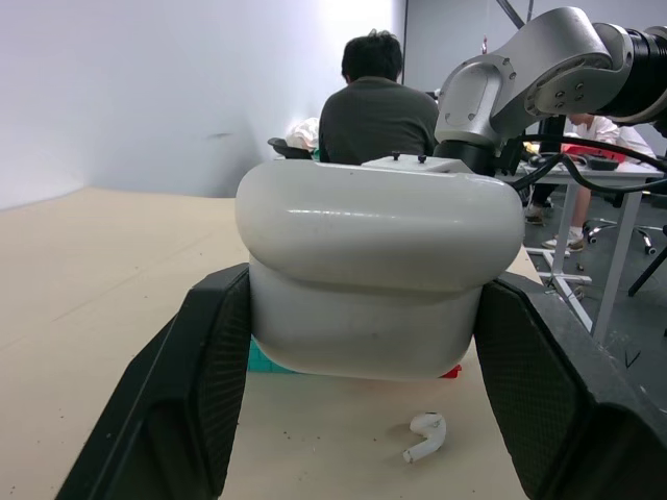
Q1. The case @ 380,267: how wide, in inches? No need to be exact.
A1. I'd put it at 2 in.

Q2. what depth is the case @ 380,267 at
Give it in inches. No need to be exact.
A2. About 3 in from the camera.

